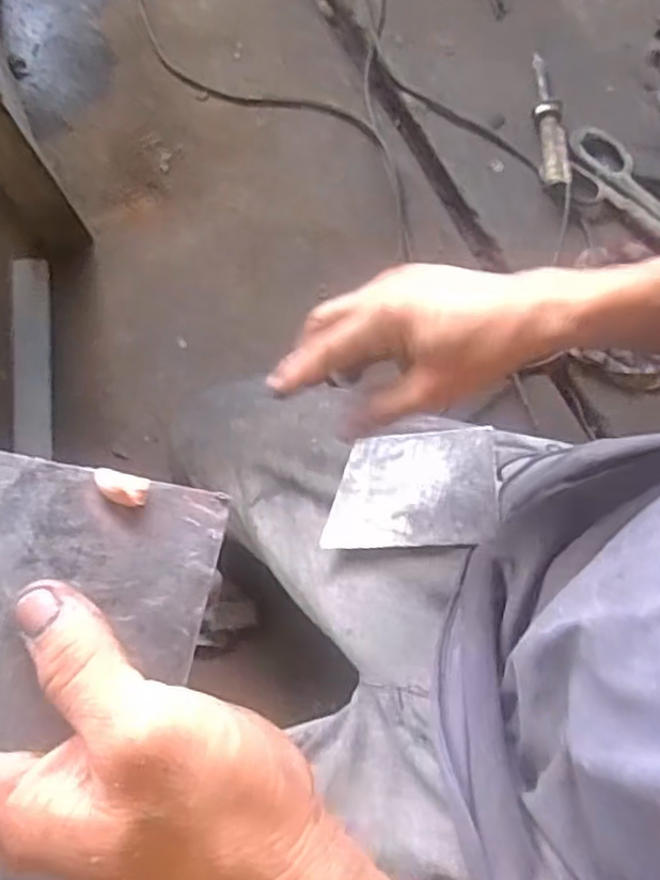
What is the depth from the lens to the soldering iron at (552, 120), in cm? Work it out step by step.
Edge pixels: (541, 55), (557, 187)
Physical span across the line of sight ≈ 14.7 cm
Span in the image = √((557 - 541)² + (187 - 55)²) = 133 px
Focal length ≈ 760 px
Distance = focal length × physical span / span in the image = 760 × 14.7 / 133 = 84.0 cm
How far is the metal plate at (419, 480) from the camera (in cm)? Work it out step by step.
Edge pixels: (335, 493), (499, 487)
Physical span across the line of sight ≈ 11.2 cm
Span in the image = √((499 - 335)² + (493 - 487)²) = 164 px
Distance = focal length × physical span / span in the image = 760 × 11.2 / 164 = 51.9 cm
